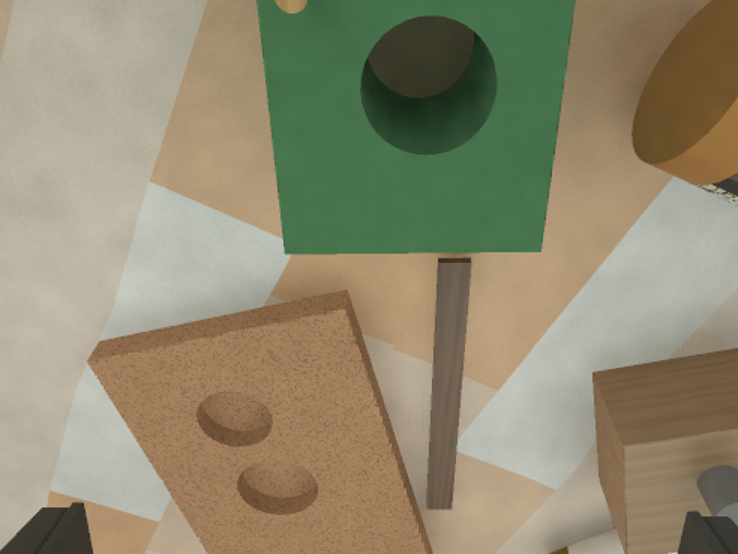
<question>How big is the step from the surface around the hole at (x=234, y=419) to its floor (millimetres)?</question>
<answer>9 millimetres</answer>
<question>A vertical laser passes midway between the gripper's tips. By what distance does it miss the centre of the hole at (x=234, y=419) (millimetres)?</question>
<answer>106 millimetres</answer>
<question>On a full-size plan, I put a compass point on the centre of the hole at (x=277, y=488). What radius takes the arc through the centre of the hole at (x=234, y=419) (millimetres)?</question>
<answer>41 millimetres</answer>
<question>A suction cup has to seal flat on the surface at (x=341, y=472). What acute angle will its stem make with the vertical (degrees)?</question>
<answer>0°</answer>
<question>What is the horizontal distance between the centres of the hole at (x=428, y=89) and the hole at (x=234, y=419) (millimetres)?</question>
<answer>151 millimetres</answer>
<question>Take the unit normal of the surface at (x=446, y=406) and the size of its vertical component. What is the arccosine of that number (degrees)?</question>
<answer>0°</answer>
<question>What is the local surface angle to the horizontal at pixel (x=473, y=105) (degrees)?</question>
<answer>90°</answer>
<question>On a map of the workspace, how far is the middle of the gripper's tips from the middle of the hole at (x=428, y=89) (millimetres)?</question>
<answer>46 millimetres</answer>
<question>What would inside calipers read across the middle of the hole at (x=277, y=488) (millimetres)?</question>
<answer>34 millimetres</answer>
